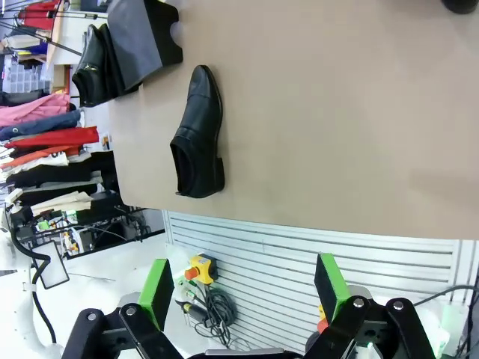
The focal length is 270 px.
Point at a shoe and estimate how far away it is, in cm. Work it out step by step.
Position in the image: (200, 171)
Endpoints: (176, 132), (218, 131)
Span in the image = sqrt((218 - 176)^2 + (132 - 131)^2) = 42 px
Physical span ≈ 8.3 cm
Depth = focal length * physical span / span in the image = 270 * 8.3 / 42 = 53.4 cm
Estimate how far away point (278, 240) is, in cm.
67.9
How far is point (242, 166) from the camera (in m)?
0.53
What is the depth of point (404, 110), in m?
0.30
